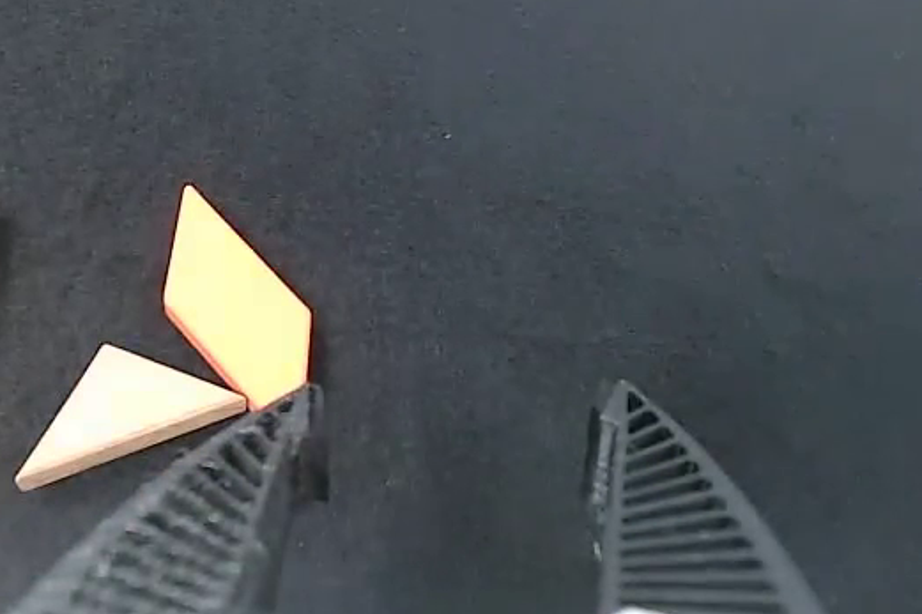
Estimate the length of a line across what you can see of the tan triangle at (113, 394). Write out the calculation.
Physical span ≈ 2.4 cm
Endpoints: (97, 351), (134, 452)
Span in pixels = √((134 - 97)² + (452 - 351)²) = 108 px
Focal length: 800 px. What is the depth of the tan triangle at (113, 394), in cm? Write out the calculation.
Distance from the camera = focal length × physical span / span in pixels = 800 × 2.4 / 108 = 17.8 cm
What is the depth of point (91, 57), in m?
0.22
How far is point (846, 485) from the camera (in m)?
0.18
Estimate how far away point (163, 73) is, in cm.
22.2
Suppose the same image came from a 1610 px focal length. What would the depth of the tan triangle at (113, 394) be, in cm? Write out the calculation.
Distance from the camera = focal length × physical span / span in pixels = 1610 × 2.4 / 108 = 35.8 cm
